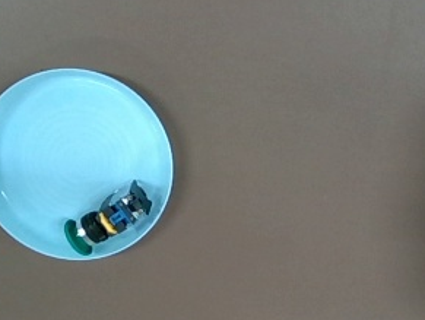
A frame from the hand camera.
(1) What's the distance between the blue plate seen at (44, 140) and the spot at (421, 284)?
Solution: 39.9 cm
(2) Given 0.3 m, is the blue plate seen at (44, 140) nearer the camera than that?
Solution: no
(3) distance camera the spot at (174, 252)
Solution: 57.1 cm
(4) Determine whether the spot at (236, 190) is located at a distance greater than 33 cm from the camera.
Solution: yes
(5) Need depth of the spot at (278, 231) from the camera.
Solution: 56.1 cm
